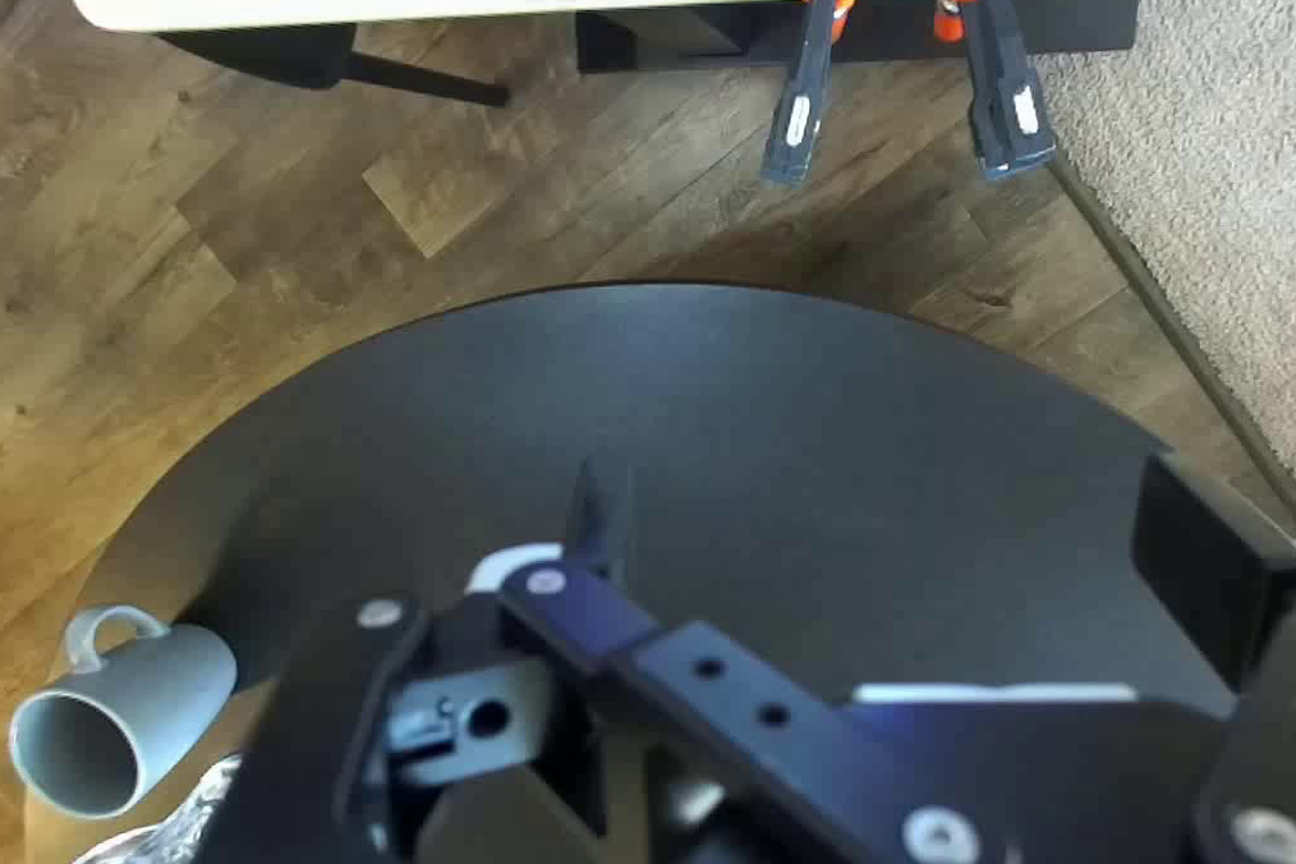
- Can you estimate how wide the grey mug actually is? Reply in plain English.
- About 3.4 in across.
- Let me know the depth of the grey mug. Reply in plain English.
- The camera is 24.0 in from the grey mug.
